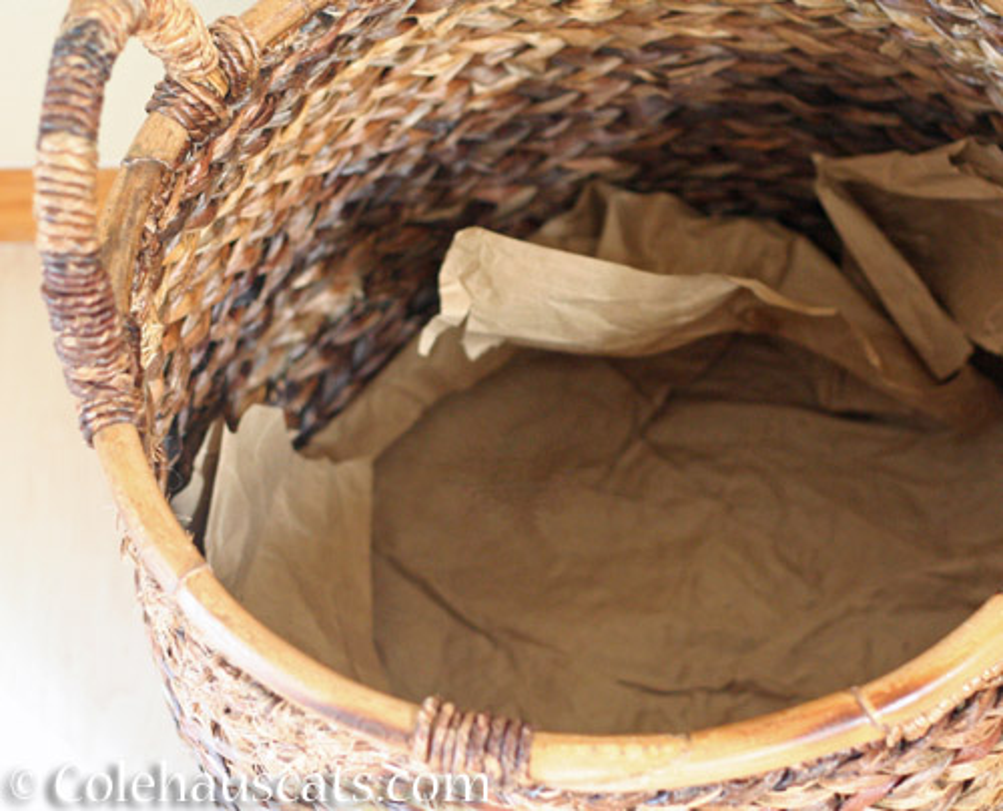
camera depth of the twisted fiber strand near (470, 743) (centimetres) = 89.7
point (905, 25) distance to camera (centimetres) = 115.0
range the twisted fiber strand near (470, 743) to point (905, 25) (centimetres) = 53.8
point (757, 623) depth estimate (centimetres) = 130.0
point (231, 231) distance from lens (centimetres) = 116.6
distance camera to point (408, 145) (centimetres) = 126.2
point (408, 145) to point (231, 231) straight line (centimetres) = 15.7
